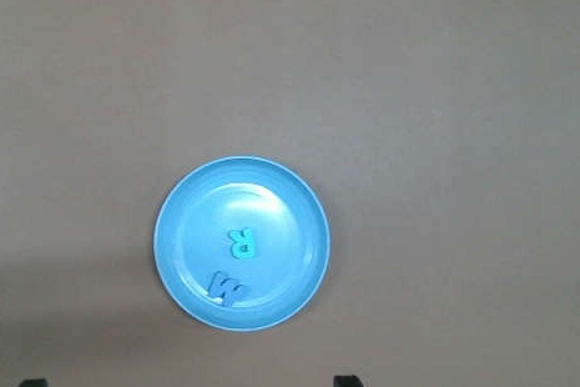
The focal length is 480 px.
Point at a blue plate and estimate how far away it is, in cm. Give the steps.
Location: (242, 231)
Edges: (180, 305), (304, 181)
Size in the image = sqrt((304 - 180)**2 + (305 - 181)**2) = 175 px
Physical size ~ 19.9 cm
Depth = focal length * physical size / size in the image = 480 * 19.9 / 175 = 54.6 cm
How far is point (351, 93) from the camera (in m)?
0.565
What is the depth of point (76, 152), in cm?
56.8
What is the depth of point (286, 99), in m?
0.566
